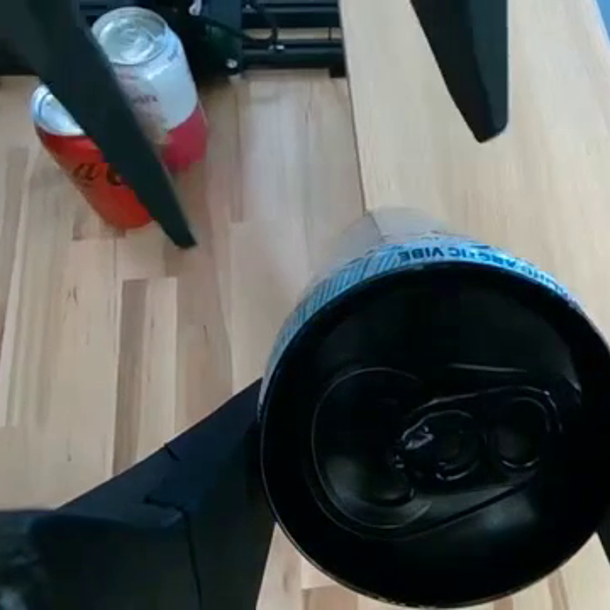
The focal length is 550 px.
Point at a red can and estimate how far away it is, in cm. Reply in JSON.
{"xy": [70, 146], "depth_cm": 36.9}
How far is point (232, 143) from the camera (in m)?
0.513
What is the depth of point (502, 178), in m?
0.348
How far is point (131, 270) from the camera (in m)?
0.458
